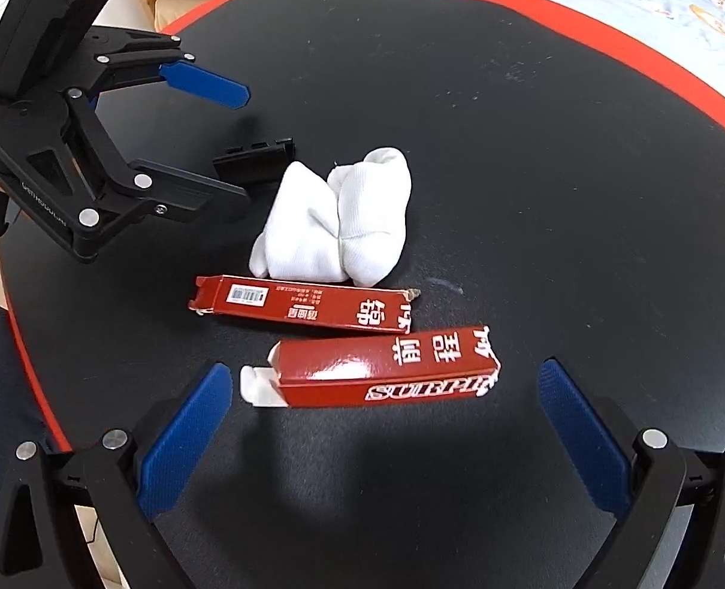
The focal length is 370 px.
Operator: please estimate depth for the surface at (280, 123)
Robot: about 198 mm
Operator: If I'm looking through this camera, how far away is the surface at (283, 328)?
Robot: about 149 mm
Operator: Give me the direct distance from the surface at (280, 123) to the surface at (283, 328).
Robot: about 125 mm
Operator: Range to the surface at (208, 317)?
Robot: about 155 mm
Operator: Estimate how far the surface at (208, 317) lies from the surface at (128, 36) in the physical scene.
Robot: about 160 mm
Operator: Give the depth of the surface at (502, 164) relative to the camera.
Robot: about 170 mm
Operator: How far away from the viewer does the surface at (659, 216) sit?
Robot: about 149 mm
